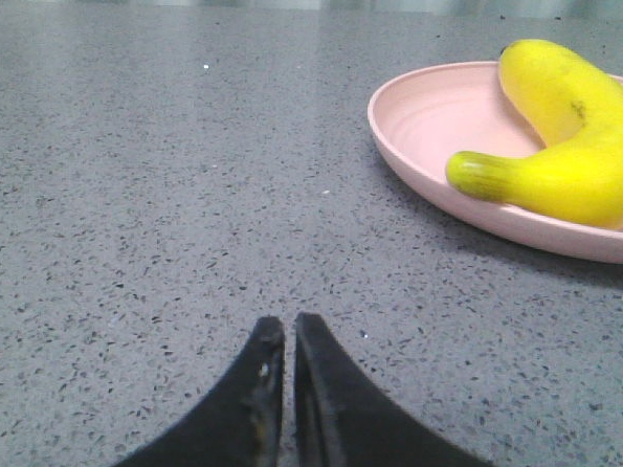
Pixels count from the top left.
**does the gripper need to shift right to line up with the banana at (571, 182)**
Yes

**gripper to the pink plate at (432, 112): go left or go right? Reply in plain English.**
Relative to the end effector, the pink plate at (432, 112) falls on the right.

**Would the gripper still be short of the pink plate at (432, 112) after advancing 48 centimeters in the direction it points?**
No

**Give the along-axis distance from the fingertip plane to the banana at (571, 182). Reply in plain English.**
The gripper's remaining advance to be level with the banana at (571, 182) is 0.088 meters.

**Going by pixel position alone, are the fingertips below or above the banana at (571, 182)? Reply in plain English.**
The fingertips appear below the banana at (571, 182) in the frame.

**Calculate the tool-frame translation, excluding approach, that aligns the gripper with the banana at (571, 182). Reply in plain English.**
To line the gripper up with the banana at (571, 182) in its own frame, it should move 0.106 meters to the right and 0.021 meters up.

